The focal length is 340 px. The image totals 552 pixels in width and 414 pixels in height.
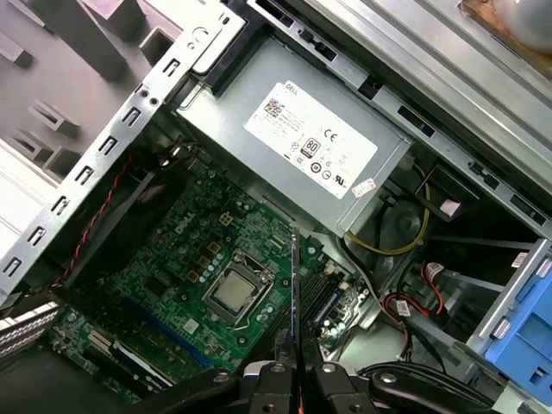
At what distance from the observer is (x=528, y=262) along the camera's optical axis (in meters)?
0.22

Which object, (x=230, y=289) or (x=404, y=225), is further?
(x=404, y=225)

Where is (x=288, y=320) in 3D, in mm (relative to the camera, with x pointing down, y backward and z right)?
(113, -352, 13)

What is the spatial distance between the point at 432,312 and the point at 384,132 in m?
0.17

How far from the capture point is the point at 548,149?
0.39 metres

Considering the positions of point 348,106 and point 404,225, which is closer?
point 348,106

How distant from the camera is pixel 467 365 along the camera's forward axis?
1.053ft

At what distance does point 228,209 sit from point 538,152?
361 millimetres

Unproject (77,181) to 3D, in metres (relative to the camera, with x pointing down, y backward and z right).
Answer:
(-0.017, -0.197, -0.116)

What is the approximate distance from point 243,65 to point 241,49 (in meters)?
0.01

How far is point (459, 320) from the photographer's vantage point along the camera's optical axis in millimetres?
368

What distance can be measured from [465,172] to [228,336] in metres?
0.27

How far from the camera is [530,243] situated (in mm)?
233

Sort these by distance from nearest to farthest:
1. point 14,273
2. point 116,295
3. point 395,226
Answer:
point 14,273 < point 116,295 < point 395,226

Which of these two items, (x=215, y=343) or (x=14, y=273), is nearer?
(x=14, y=273)

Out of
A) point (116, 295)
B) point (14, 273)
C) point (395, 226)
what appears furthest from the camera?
point (395, 226)

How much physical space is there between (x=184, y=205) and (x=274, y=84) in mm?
182

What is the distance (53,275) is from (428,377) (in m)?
0.30

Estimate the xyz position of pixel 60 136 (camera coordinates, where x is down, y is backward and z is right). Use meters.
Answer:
(-0.078, -0.356, -0.227)

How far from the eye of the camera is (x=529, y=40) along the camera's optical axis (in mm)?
384

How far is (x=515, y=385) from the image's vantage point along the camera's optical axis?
0.21 metres

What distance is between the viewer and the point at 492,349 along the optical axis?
21.5 centimetres

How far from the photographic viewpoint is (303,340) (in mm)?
145
